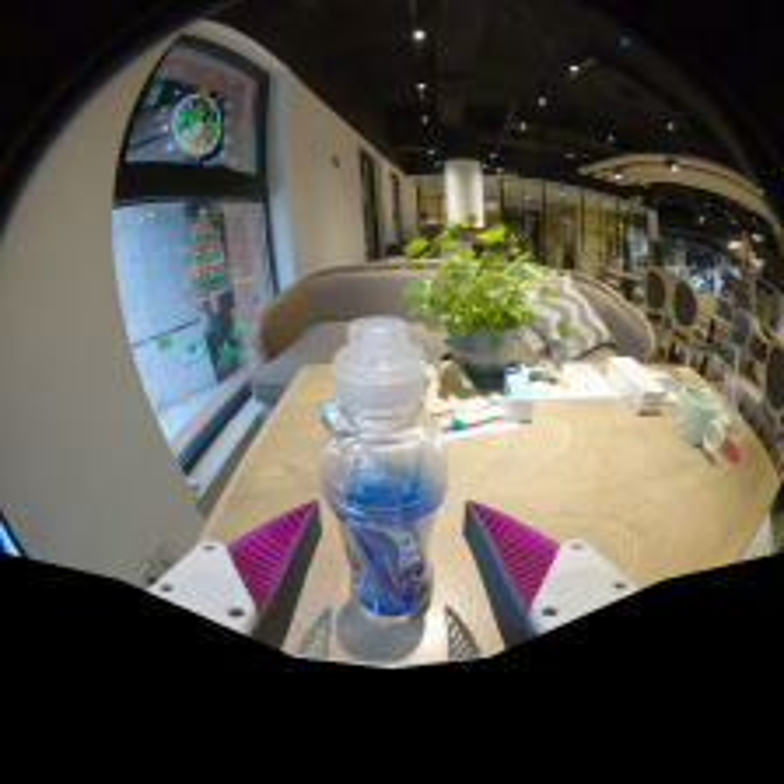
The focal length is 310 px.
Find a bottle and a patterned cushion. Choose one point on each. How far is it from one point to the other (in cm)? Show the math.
Bottle: at (383, 460), depth: about 13.6 cm
Patterned cushion: at (586, 327), depth: about 120.3 cm
Gap in the image plane: about 96.1 cm
Depth gap = 120.3 - 13.6 = 106.7 cm
Total distance = sqrt(gap in the image plane^2 + depth gap^2) = sqrt(96.1^2 + 106.7^2) = 143.6 cm
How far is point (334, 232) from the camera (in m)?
2.32
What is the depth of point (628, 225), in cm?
441.3
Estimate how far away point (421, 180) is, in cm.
525.7
